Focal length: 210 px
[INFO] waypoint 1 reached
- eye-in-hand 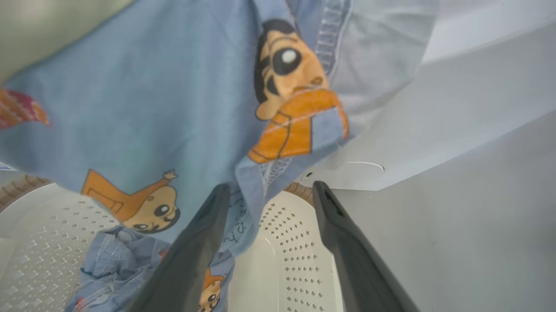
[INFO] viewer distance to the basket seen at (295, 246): 25.9 cm.
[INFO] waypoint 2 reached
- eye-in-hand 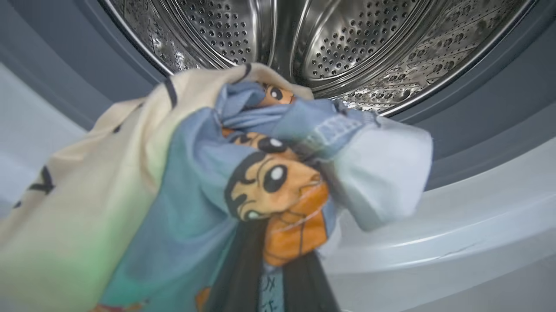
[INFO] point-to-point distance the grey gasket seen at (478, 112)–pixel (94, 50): 22.9 cm.
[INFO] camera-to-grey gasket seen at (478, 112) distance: 13.3 cm.
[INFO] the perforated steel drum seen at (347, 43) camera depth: 40.4 cm.
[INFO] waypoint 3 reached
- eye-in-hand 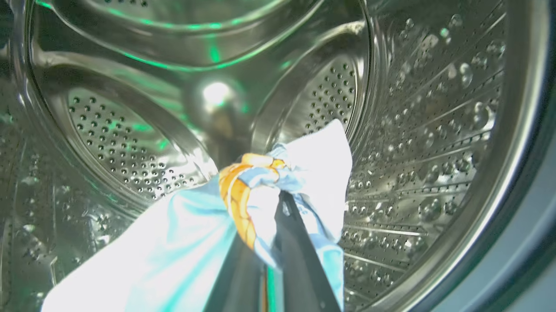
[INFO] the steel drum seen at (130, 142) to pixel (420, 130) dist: 41.8 cm.
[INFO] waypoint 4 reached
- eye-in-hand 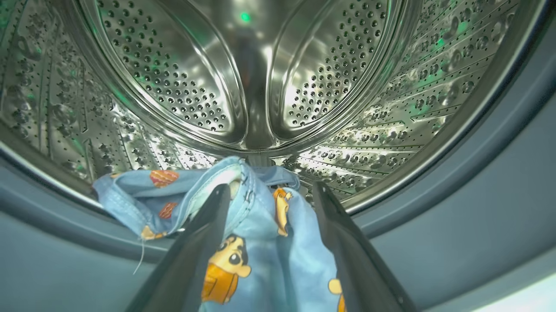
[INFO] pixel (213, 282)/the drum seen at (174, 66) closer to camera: Pixel (213, 282).
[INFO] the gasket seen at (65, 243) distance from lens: 11.5 cm.
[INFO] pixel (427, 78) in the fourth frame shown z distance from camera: 28.0 cm.
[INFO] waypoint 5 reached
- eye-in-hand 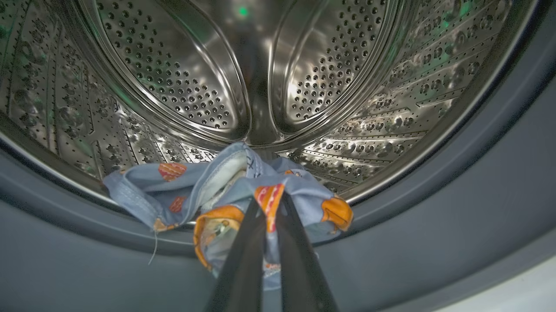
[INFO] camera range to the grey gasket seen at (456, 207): 11.8 cm.
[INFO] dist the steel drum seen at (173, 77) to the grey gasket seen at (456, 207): 41.8 cm.
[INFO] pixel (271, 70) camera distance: 35.6 cm.
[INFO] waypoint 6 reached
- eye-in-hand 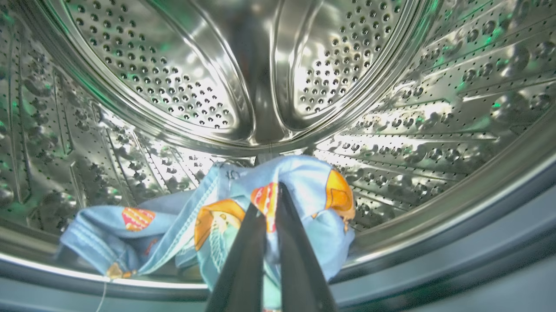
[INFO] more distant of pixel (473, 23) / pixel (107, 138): Pixel (107, 138).
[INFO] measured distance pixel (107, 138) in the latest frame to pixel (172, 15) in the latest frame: 18.7 cm.
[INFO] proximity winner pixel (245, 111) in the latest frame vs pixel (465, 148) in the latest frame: Pixel (465, 148) in the latest frame.
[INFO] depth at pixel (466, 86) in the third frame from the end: 22.7 cm.
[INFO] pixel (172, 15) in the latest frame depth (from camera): 26.6 cm.
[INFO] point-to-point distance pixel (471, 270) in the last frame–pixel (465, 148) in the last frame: 15.8 cm.
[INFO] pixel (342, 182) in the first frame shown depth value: 32.8 cm.
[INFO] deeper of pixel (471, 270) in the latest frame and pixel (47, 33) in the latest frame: Pixel (47, 33) in the latest frame.
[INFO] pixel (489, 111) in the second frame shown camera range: 12.8 cm.
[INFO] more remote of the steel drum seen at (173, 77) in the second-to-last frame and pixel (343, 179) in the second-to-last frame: The steel drum seen at (173, 77) in the second-to-last frame.
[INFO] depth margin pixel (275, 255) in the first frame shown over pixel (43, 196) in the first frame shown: 14.0 cm.
